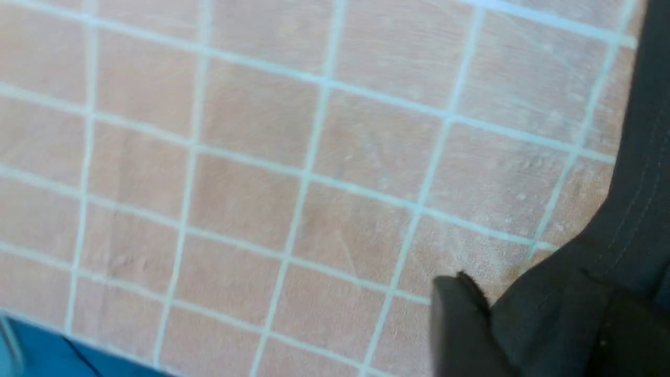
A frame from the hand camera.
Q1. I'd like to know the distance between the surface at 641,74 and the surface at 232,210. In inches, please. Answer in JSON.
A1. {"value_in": 6.5}

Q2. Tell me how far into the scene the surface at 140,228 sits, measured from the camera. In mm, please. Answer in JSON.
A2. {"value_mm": 216}

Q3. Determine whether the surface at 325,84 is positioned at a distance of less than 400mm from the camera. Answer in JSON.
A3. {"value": true}

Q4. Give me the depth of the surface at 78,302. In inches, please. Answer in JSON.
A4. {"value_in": 9.2}

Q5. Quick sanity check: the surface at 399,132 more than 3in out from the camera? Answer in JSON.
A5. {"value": true}

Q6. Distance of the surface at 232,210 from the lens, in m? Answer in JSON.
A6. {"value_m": 0.207}

